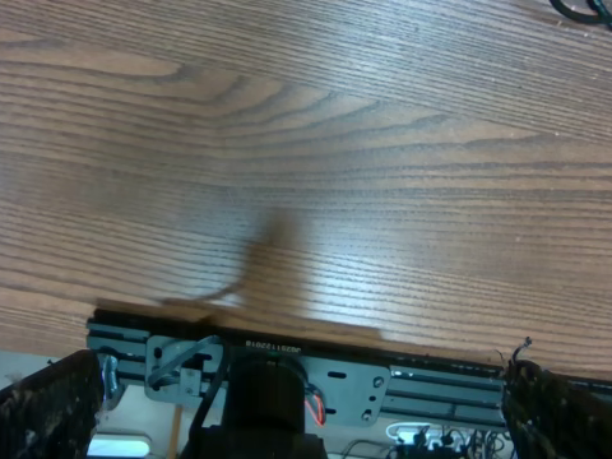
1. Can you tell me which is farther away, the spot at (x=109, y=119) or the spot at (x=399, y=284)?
Looks like the spot at (x=399, y=284).
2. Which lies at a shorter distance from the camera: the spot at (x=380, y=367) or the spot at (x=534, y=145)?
It looks like the spot at (x=534, y=145) is nearer.
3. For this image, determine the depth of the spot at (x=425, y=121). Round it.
The spot at (x=425, y=121) sits about 11in away.
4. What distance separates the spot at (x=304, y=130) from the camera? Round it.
It's roughly 11in from the lens.
